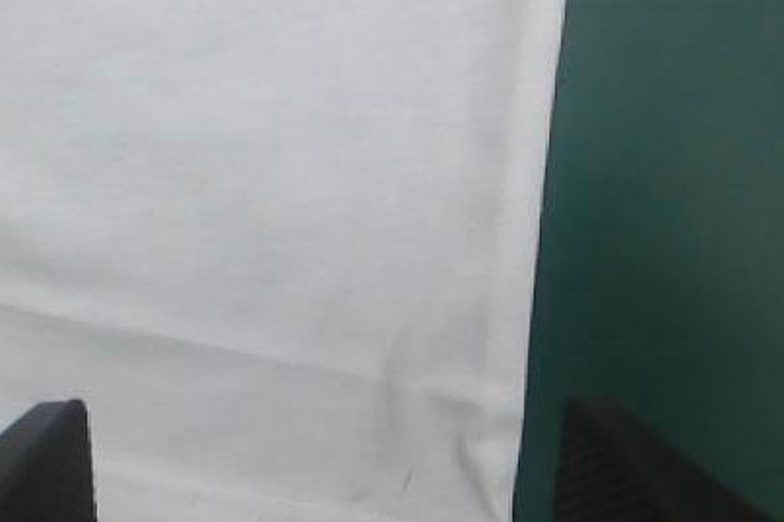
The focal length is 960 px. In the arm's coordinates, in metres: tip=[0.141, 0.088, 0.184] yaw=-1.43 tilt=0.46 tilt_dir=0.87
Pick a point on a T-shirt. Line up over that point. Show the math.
T-shirt: pixel (138, 107)
Spot straight below the gripper: (450, 347)
Offset right in the image ≈ -0.079 m
Offset up in the image ≈ 0.056 m
Image right, in the arm's axes = (cos(yaw), sin(yaw)) = (cos(-1.43), sin(-1.43)) = (0.140, -0.990)
Image up, in the arm's axes = (-sin(yaw), cos(yaw)) = (0.990, 0.140)
Move = offset right · image right + offset up · image up = -0.079 · (0.140, -0.990) + 0.056 · (0.990, 0.140) = (0.044, 0.086) m
New position = tip + move = (0.141, 0.088) + (0.044, 0.086) = (0.185, 0.174) m
Distance to move = √(0.044² + 0.086²) = 0.097 m
Lined up already (within 0.02 m)? 0.097 ≥ 0.02, so no
